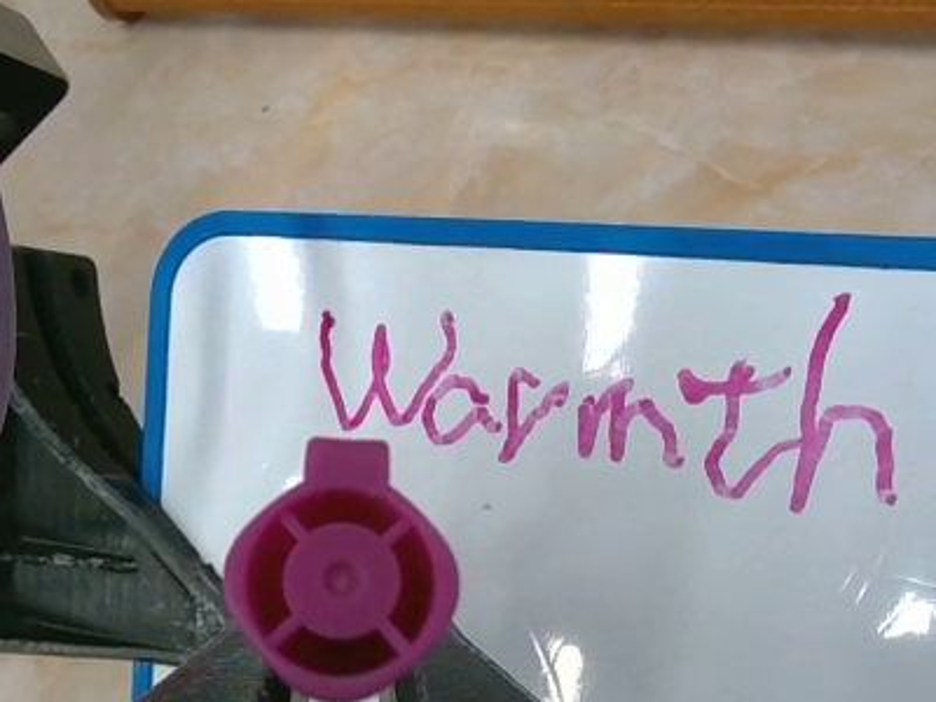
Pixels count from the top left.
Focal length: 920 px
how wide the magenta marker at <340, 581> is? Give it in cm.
1.7 cm
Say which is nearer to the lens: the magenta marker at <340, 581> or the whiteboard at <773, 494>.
the magenta marker
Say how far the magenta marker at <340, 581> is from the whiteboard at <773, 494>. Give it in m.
0.124 m
